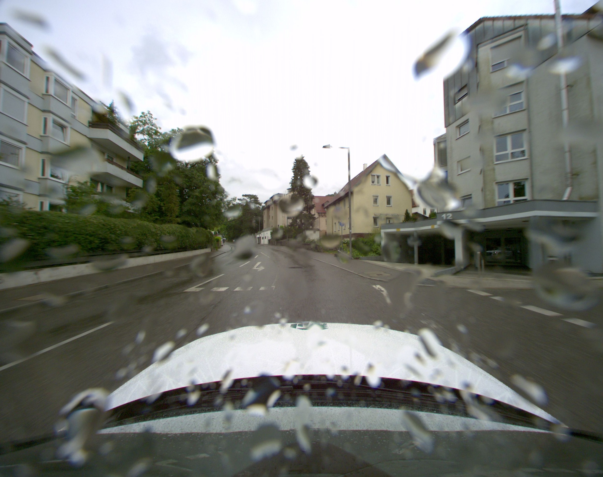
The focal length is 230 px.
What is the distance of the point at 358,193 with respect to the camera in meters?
30.0

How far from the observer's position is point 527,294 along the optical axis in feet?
17.1

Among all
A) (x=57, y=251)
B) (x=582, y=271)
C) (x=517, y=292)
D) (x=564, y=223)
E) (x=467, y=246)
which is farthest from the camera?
(x=467, y=246)

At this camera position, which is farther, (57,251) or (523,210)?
(523,210)

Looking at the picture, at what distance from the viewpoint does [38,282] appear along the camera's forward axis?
7455 millimetres

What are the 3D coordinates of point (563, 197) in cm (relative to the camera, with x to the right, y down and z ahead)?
(1192, -181, 1044)

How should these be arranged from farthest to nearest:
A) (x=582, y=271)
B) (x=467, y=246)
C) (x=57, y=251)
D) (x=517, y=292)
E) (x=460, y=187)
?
(x=460, y=187)
(x=467, y=246)
(x=582, y=271)
(x=57, y=251)
(x=517, y=292)

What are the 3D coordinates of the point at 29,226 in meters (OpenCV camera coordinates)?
(-8.65, -0.34, 7.07)

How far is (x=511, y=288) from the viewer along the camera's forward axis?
5.76 m

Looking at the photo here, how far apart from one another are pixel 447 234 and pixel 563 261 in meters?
10.0

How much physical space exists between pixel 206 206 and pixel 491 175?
25093 mm

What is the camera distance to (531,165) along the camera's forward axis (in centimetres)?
1224

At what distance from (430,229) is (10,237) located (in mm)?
19412

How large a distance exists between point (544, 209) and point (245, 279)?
12.7 metres

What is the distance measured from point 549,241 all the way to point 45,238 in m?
21.6

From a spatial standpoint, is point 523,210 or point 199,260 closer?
point 523,210

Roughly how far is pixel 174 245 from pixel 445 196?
21751 mm

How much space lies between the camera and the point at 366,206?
98.7ft

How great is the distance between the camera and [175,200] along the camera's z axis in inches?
811

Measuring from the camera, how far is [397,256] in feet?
68.1

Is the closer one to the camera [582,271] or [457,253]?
[582,271]

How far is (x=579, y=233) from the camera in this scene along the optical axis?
411 inches

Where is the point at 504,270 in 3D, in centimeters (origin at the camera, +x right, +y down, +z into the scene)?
(1120, 186, 1268)
